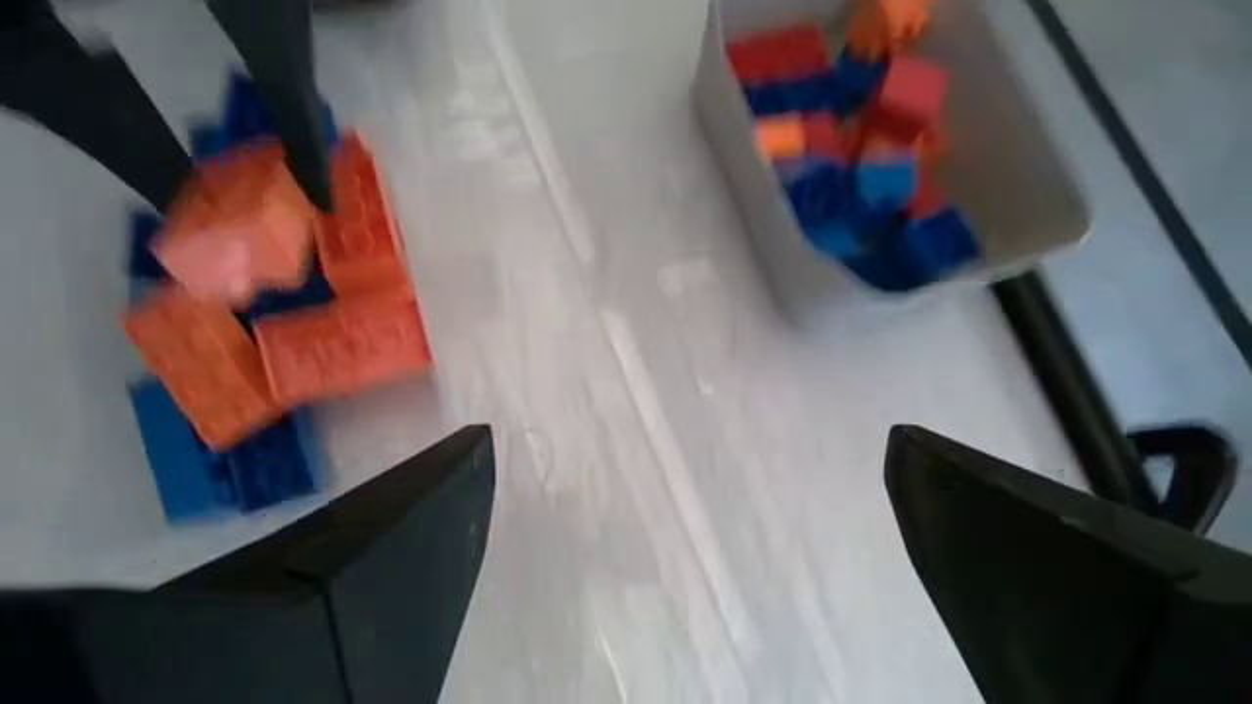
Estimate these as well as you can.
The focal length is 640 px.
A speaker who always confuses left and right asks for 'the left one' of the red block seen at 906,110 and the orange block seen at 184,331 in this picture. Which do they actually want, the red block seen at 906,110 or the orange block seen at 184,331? The red block
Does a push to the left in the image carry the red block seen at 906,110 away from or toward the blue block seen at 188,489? Toward
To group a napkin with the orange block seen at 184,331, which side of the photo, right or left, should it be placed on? Left
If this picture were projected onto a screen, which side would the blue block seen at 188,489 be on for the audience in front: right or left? Left
